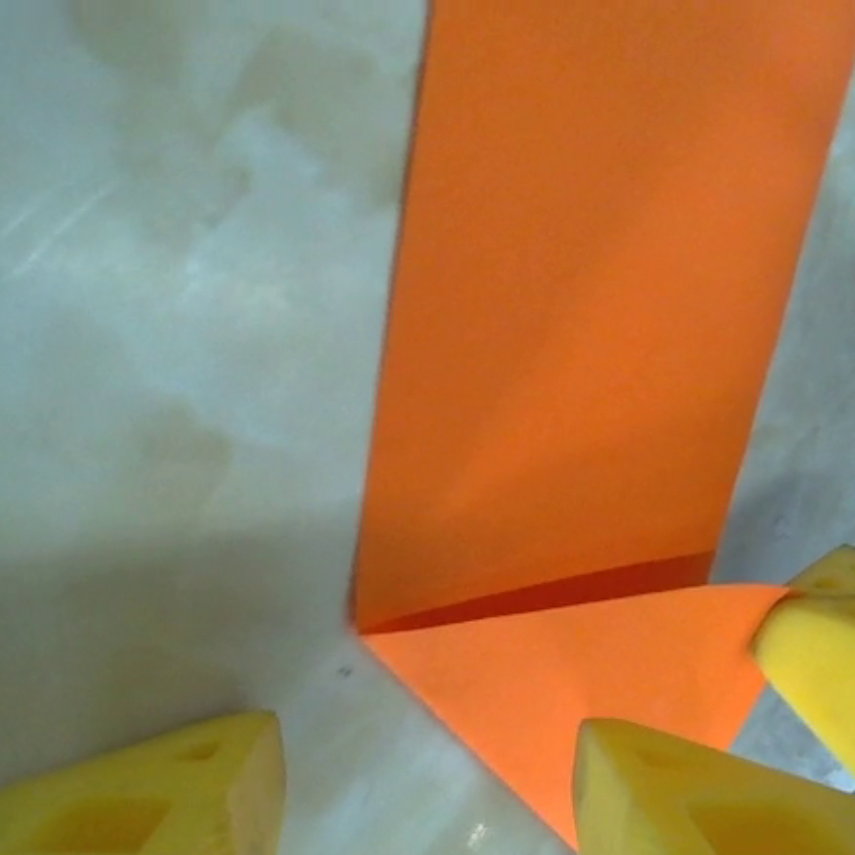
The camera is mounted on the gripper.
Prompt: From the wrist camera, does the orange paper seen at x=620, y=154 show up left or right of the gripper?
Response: Right.

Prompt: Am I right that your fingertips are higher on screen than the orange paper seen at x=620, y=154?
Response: No.

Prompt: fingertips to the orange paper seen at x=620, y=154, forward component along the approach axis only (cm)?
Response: 5.1 centimeters.

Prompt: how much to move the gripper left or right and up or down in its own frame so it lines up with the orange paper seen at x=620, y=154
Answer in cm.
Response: Right: 2.7 centimeters; up: 6.5 centimeters.

